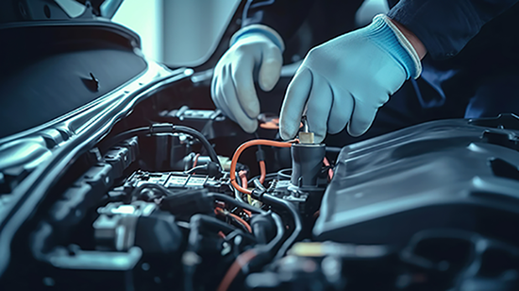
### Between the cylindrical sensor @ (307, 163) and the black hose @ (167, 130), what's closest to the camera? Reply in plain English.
Pretty sure it's the cylindrical sensor.

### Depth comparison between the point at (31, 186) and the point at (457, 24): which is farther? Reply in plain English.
Probably the point at (457, 24).

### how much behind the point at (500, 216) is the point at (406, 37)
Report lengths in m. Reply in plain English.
Estimated 0.314 m.

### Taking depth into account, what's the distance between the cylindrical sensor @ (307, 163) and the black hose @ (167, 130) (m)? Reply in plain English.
It comes to 0.275 m.

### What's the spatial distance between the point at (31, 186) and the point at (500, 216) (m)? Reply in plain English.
Around 0.497 m, point to point.

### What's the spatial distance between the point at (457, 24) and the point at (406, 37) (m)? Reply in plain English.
About 0.082 m, straight-line.

